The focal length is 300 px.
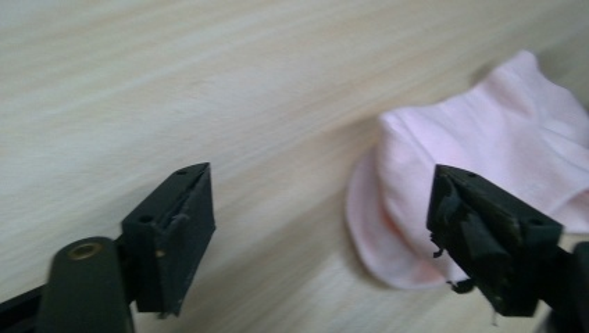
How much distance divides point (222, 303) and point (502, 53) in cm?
24.3

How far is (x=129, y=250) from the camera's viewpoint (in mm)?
66

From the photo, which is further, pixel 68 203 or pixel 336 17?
pixel 336 17

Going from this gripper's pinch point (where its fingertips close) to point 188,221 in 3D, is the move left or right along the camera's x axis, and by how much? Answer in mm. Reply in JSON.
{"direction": "left", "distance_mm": 37}

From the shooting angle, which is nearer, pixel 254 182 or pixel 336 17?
pixel 254 182

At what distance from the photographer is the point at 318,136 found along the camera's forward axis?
0.470 feet

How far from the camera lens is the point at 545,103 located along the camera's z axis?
0.19 metres

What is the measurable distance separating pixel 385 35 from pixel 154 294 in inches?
7.07

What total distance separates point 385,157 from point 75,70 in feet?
0.43

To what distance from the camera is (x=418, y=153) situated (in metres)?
0.12

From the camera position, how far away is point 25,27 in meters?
0.12

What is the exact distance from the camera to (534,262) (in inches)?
2.53

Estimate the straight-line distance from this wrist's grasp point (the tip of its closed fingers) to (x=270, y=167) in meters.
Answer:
0.03

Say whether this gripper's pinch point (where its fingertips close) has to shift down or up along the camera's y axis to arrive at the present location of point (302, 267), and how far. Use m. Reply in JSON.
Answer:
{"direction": "down", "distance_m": 0.033}

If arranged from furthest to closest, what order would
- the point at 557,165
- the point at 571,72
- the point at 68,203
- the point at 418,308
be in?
the point at 571,72 > the point at 557,165 > the point at 418,308 > the point at 68,203

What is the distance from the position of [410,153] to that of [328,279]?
6.2 cm

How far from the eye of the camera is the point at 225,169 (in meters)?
0.12

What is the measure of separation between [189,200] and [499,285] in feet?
0.25

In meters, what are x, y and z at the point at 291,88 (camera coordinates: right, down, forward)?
(-0.002, -0.038, 0.147)

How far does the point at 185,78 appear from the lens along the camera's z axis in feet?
0.43

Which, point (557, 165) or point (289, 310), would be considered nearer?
point (289, 310)

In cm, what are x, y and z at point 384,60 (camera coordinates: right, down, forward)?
(5.2, -6.2, 17.4)

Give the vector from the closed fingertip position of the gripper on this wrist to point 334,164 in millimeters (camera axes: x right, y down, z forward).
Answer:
(9, -9, 28)

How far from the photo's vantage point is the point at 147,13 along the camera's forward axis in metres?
0.14

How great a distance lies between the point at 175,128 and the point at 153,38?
0.148ft

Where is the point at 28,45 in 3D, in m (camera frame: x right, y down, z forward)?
(-0.103, -0.047, 0.116)

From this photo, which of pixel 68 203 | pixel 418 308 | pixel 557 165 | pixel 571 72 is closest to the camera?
pixel 68 203
